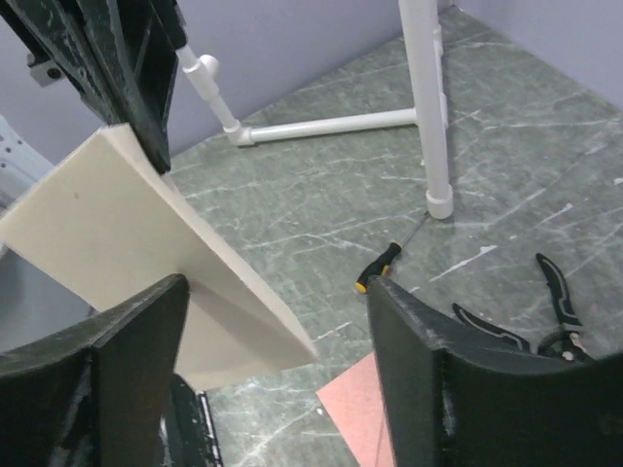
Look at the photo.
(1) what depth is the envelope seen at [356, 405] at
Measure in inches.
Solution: Approx. 19.7 inches.
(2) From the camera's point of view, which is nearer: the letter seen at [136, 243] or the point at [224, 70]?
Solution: The letter seen at [136, 243].
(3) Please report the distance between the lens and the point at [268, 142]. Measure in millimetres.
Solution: Approx. 802 millimetres.
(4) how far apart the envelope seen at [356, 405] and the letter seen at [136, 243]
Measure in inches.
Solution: Approx. 16.7 inches.
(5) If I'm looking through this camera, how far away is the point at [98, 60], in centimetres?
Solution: Approx. 15.2 centimetres.
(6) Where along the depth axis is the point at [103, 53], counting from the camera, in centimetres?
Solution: Approx. 15.1 centimetres.
